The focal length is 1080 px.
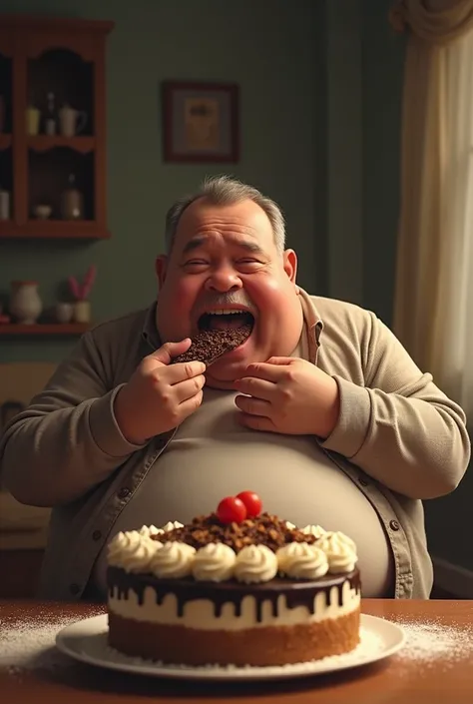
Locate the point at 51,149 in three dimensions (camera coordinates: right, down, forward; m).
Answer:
(-0.83, -0.91, 4.81)

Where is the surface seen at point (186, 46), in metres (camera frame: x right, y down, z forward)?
(-0.23, -1.41, 4.98)

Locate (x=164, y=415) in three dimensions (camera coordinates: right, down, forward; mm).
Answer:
(-112, 99, 1668)

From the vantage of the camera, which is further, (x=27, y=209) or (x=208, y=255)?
(x=27, y=209)

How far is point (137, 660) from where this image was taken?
3.61 feet

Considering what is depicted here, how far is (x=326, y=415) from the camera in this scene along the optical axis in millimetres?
1720

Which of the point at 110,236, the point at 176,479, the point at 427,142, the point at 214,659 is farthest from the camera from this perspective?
the point at 110,236

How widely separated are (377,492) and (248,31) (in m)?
3.71

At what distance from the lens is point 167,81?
4961 mm

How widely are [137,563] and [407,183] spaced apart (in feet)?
10.6

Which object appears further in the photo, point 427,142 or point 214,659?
point 427,142

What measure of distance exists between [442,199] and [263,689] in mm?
3093

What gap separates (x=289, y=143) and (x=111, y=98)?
86cm

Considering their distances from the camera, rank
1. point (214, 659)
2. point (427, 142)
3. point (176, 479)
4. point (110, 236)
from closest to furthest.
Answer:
point (214, 659), point (176, 479), point (427, 142), point (110, 236)

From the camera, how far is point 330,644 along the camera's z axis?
3.65 feet

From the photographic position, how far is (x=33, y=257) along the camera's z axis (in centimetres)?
486

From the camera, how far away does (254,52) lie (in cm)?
505

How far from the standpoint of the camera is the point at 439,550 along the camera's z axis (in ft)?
13.9

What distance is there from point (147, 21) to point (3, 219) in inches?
45.3

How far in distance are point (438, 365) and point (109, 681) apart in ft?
9.65

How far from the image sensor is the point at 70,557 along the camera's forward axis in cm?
174

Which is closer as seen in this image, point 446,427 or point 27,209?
point 446,427

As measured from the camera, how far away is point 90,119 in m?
4.84
